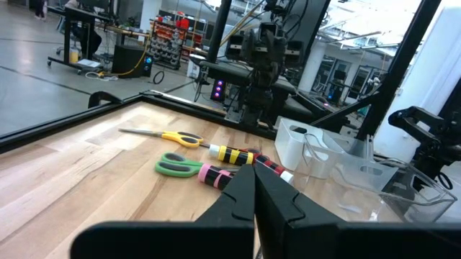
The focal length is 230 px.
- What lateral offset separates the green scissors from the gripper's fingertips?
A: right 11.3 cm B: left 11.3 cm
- B
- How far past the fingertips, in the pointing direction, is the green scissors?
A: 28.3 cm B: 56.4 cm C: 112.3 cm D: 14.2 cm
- A
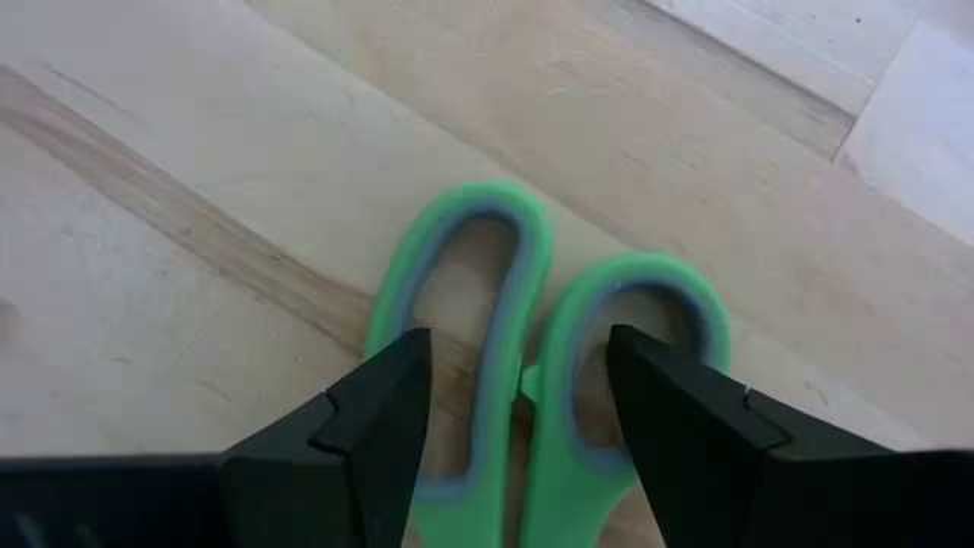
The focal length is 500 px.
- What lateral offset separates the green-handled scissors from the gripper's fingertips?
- right 0.8 cm
